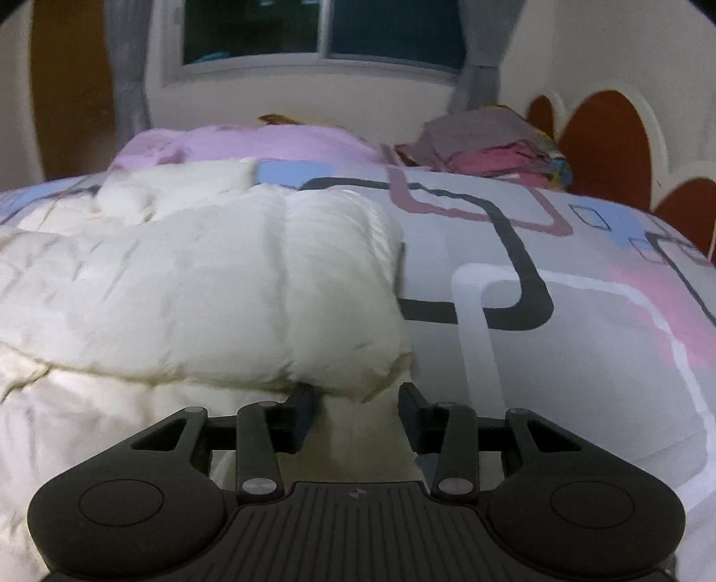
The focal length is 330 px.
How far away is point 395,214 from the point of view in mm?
351

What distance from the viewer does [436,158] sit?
1.264 m

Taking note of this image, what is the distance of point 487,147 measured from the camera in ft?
3.672

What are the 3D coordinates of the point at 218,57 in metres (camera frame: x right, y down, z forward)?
(-0.779, -1.385, 1.334)

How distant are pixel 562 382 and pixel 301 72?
1.842 metres

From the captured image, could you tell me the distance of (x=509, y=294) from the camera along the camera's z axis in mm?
261

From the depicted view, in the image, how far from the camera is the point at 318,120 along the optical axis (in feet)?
5.025

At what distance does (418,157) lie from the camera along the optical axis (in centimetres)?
136.6

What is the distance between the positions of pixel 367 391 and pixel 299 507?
85 millimetres

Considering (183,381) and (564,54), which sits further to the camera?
(564,54)

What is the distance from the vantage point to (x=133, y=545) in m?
0.035

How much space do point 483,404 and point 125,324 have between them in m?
0.209

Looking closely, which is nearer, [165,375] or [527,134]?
[165,375]

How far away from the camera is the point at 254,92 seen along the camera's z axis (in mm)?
1466

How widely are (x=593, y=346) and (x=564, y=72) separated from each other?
176.6 cm

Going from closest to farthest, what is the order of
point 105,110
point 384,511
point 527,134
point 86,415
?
point 384,511
point 86,415
point 527,134
point 105,110

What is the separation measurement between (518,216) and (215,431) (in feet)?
1.377

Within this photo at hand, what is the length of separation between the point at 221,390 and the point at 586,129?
5.137ft

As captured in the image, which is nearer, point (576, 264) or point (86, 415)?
point (86, 415)

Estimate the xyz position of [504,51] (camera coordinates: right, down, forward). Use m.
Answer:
(0.776, -1.385, 1.278)

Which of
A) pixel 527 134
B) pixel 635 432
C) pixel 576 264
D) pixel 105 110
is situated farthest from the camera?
pixel 105 110

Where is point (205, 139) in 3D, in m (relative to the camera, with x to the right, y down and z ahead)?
(-0.344, -0.379, 0.624)

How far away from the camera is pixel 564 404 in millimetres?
180
